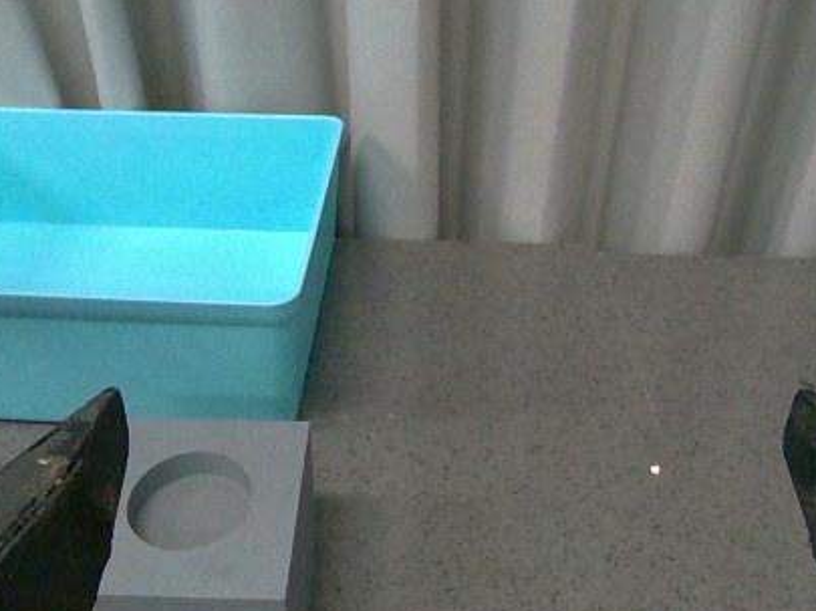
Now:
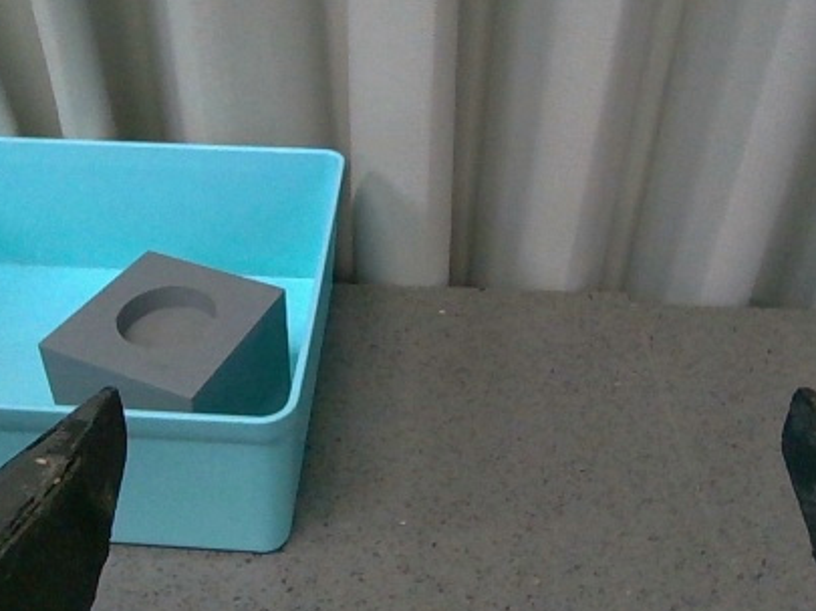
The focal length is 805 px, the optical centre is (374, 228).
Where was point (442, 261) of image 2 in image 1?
[431, 216]
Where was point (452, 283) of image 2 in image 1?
[440, 236]
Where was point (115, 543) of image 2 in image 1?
[149, 429]
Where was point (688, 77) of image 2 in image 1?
[642, 50]
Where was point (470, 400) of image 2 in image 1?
[452, 325]
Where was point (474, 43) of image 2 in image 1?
[455, 21]
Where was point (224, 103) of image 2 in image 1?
[240, 76]
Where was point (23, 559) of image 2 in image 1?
on the gripper
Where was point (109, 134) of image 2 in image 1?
[141, 105]
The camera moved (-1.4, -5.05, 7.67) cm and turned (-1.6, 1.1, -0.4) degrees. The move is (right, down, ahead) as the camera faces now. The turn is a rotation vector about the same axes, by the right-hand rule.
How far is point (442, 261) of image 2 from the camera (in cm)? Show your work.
Match in image 1: (431, 216)
Lens distortion: small
Without the rotation = (431, 216) rotated by (1.6, -1.1, 0.4) degrees = (416, 194)
Parallax in y = 194 - 261 = -67 px
Pixels from centre = 194 - 228 = -34 px
Depth = (focal length * move down - pixels from centre * move ahead) / parallax = (805 * (-5.05) - (-34) * 7.67) / (-67) = (-4065.25 - (-260.78)) / (-67) = -3804.47 / (-67) = 56.8 cm
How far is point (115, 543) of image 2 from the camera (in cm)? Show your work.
Match in image 1: (149, 429)
Lens distortion: small
Without the rotation = (149, 429) rotated by (1.6, -1.1, 0.4) degrees = (132, 405)
Parallax in y = 405 - 543 = -138 px
Pixels from centre = 405 - 228 = 177 px
Depth = (focal length * move down - pixels from centre * move ahead) / parallax = (805 * (-5.05) - 177 * 7.67) / (-138) = (-4065.25 - 1357.59) / (-138) = -5422.84 / (-138) = 39.3 cm
